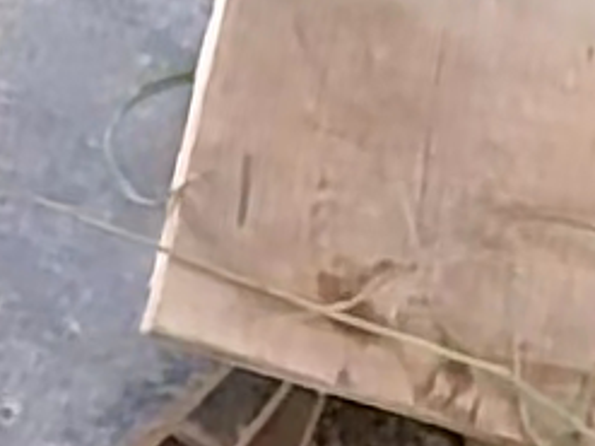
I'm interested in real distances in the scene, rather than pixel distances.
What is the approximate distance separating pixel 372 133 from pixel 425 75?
0.042m

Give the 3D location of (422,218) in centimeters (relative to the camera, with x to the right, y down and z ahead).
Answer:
(5.2, -0.2, 61.7)

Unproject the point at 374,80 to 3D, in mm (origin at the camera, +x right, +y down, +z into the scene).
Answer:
(33, -60, 627)

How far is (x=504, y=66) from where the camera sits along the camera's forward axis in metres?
0.665

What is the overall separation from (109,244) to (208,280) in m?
0.067

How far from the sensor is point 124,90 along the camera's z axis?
657 mm

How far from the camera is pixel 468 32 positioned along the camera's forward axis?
0.660m

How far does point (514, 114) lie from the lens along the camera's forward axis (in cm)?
65.9

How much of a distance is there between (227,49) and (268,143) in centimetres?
4.2

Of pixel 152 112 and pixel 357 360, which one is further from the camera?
pixel 152 112

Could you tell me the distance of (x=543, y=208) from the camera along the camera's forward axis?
0.649 metres

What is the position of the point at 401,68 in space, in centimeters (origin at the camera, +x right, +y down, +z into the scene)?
(4.4, -6.6, 63.6)

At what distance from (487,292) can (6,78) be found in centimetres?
22.8

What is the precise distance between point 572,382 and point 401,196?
109 millimetres

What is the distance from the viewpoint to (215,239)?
1.874 ft

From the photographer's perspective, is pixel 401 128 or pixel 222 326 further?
pixel 401 128

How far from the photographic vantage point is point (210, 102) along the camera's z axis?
1.934ft

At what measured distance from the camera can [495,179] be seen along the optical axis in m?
0.641

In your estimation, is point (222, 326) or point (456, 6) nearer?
point (222, 326)

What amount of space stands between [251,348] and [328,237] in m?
0.058

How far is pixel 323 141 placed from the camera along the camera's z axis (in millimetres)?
606
